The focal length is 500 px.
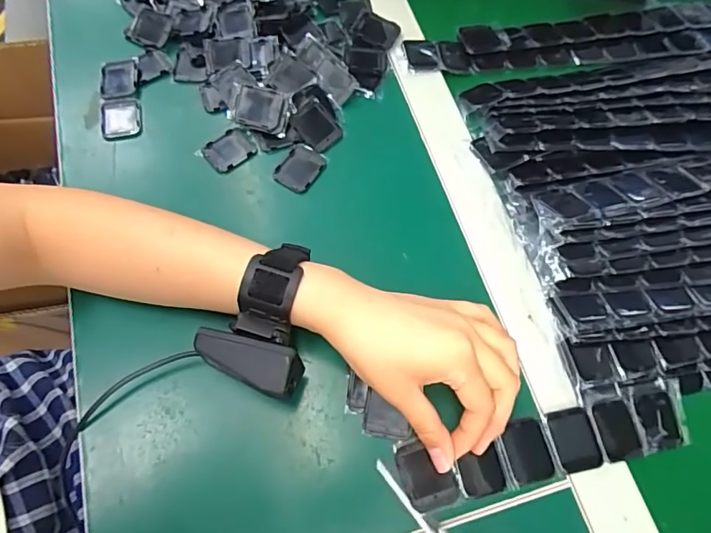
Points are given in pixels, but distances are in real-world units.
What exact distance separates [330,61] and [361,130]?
0.07 metres

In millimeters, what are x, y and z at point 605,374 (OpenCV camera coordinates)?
(174, 75, 347)

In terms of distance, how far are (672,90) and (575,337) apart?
26.7cm

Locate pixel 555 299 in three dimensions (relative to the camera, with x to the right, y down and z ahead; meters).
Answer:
(0.144, 0.024, 0.360)

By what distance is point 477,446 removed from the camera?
0.32m

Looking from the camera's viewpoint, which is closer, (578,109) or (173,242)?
(173,242)

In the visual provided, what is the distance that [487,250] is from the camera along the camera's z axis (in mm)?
383

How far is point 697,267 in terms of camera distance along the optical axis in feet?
1.22

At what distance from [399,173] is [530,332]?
0.536ft

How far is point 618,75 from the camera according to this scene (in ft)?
1.50

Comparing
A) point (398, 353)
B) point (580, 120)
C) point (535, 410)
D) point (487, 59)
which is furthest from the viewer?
point (487, 59)

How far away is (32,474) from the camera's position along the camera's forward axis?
431mm

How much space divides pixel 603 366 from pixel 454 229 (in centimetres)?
14.4

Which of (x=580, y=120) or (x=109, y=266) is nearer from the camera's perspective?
(x=109, y=266)

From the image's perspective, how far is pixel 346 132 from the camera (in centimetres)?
43.1

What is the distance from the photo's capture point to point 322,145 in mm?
426

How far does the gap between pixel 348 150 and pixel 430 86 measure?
10.2cm

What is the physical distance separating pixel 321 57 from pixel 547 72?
216 millimetres

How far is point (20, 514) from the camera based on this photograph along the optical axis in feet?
1.34

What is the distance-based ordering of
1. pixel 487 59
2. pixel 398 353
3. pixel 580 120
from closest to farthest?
pixel 398 353 < pixel 580 120 < pixel 487 59

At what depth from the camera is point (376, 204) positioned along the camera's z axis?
40.1cm

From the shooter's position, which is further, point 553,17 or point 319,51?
point 553,17

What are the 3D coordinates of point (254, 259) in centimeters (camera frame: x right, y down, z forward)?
(-6.4, -0.4, 31.3)
